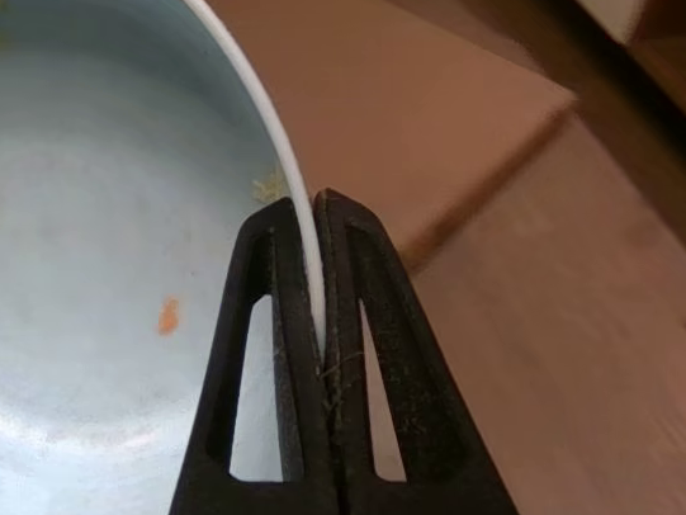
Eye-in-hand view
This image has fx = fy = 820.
Distance of the surface at (349,14) from the lens in feet?
4.3ft

Distance of the surface at (464,12) from the lens in feet?
4.9ft

Distance of the surface at (644,468) from the lens in feet?
3.0ft

Distance of the surface at (384,52) from the lens in feet?
4.1ft

Distance of the surface at (672,202) from the lens in feet?
4.0ft

Distance of the surface at (533,400) from the lens in feet?
3.2ft

More than 2ft between the camera and the surface at (535,89)? (yes/no)
yes

